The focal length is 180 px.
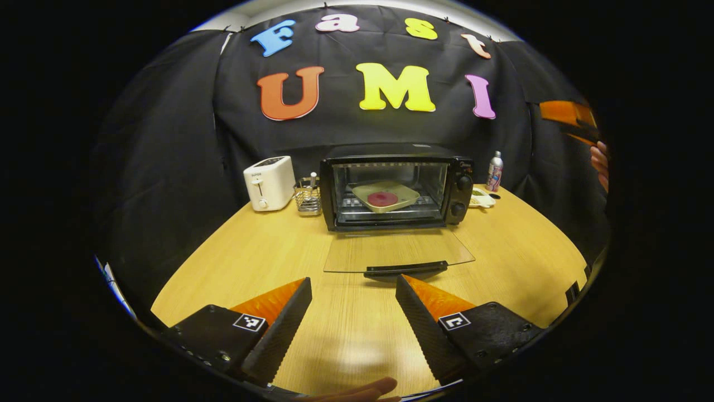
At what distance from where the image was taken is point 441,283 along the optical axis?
24.4 centimetres

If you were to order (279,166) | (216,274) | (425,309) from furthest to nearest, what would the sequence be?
(279,166) → (216,274) → (425,309)

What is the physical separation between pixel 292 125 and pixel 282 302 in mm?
716

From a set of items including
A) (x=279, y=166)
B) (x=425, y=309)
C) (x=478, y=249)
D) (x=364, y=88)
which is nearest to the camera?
(x=425, y=309)

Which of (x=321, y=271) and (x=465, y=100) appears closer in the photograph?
(x=321, y=271)

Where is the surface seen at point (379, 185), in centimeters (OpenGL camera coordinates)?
(7.0, 6.5, -50.3)

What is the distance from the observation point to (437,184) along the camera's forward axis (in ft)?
1.27

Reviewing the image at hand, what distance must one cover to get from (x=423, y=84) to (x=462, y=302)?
0.82 metres

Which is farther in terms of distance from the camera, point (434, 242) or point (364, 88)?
point (364, 88)

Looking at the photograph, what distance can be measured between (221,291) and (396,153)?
1.474 feet

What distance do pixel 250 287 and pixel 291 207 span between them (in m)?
0.32

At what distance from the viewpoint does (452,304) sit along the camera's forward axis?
0.09 meters

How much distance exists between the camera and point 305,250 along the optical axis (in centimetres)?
34.5

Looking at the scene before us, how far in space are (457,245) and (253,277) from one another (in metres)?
0.41

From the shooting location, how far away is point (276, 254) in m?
0.33

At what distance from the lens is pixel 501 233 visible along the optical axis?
1.087ft

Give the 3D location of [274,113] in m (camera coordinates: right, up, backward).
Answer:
(-0.335, 0.435, -0.597)

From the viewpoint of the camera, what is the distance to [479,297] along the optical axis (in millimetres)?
198

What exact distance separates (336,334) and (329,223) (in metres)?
0.26

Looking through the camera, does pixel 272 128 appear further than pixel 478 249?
Yes

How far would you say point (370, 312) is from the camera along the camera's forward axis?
21.1 cm

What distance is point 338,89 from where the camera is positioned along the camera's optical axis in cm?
56.7

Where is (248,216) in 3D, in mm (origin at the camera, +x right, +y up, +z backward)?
(-325, -39, -478)
